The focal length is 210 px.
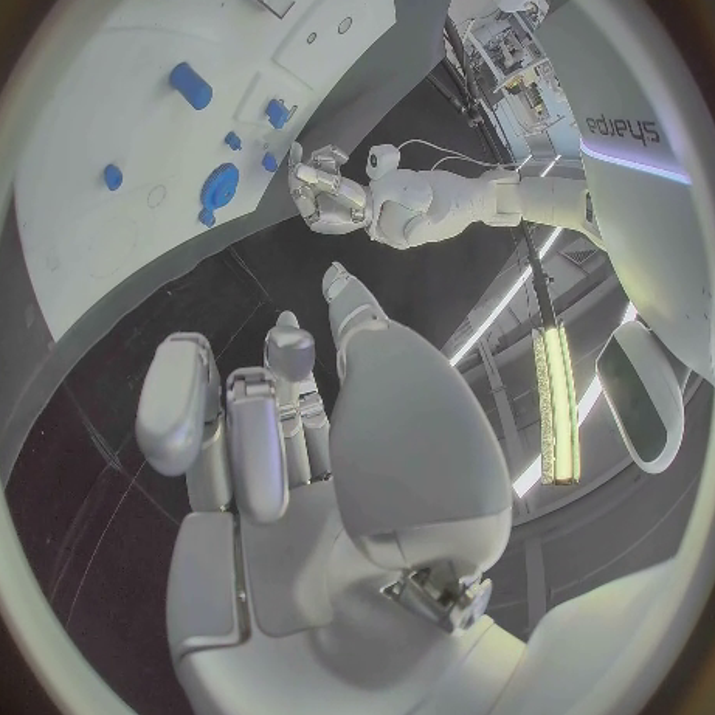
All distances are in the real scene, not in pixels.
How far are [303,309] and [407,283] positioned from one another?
0.612 meters

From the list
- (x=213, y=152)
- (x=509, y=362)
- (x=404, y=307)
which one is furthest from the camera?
(x=509, y=362)

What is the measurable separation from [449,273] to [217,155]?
131.2 cm

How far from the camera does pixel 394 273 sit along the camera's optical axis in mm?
1147

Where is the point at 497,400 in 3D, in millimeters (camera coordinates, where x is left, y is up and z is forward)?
(-1649, -411, 2142)

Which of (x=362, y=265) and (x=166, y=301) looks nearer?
(x=166, y=301)

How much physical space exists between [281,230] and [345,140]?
55.6 centimetres

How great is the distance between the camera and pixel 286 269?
0.977m

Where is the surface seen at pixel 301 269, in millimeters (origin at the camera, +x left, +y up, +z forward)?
(281, 360, 999)

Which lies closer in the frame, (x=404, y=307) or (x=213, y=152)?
(x=213, y=152)

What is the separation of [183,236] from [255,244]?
776 millimetres

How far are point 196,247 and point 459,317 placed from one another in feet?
4.842

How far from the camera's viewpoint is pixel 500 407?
2083 millimetres

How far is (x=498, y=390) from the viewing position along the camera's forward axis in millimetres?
2180

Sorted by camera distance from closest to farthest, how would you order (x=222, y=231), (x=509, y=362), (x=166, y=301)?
(x=222, y=231) → (x=166, y=301) → (x=509, y=362)

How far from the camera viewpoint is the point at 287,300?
1042mm

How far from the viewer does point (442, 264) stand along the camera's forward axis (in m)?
1.188

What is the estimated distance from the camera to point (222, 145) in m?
0.165

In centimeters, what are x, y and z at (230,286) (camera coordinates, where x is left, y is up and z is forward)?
(57.1, 25.8, 81.3)

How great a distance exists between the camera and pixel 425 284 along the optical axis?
3.994 ft

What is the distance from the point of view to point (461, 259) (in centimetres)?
120.1

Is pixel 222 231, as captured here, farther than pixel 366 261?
No

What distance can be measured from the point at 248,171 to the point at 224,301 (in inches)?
25.96
